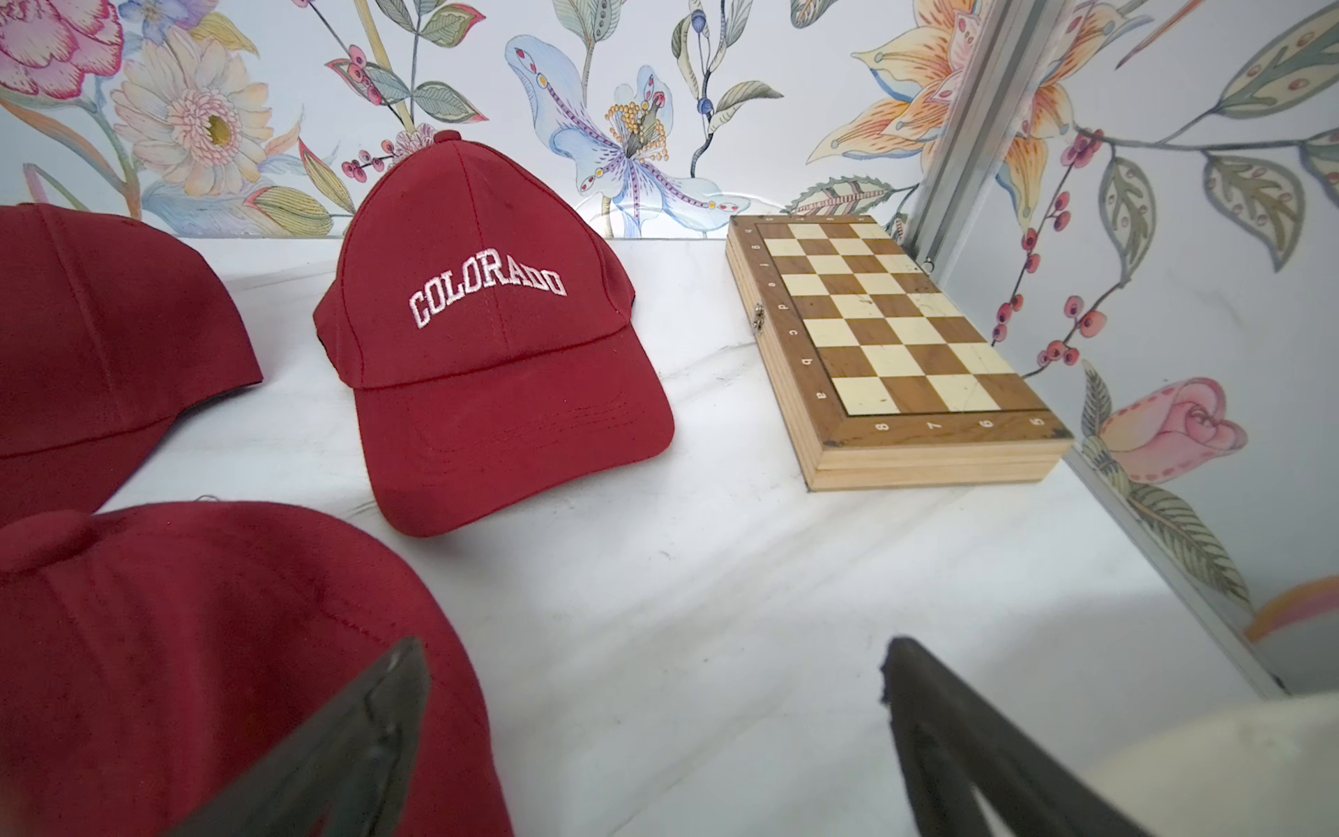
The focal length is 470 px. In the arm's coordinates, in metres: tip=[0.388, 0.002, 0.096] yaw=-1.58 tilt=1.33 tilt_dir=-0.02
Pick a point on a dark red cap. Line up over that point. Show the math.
Dark red cap: at (192, 620)
Going straight down, the gripper lands at: (649, 784)
Gap right in the image ≈ -0.107 m
Gap up in the image ≈ 0.011 m
Image right, in the arm's axes = (cos(yaw), sin(yaw)) = (cos(-1.58), sin(-1.58)) = (-0.009, -1.000)
Image up, in the arm's axes = (-sin(yaw), cos(yaw)) = (1.000, -0.009)
Move = gap right × image right + gap up × image up = -0.107 × (-0.009, -1.000) + 0.011 × (1.000, -0.009) = (0.012, 0.107) m
New position = tip + move = (0.388, 0.002) + (0.012, 0.107) = (0.400, 0.109) m
Distance to move = √(0.012² + 0.107²) = 0.108 m
Lined up to begin with (within 0.02 m)? 0.108 ≥ 0.02, so no
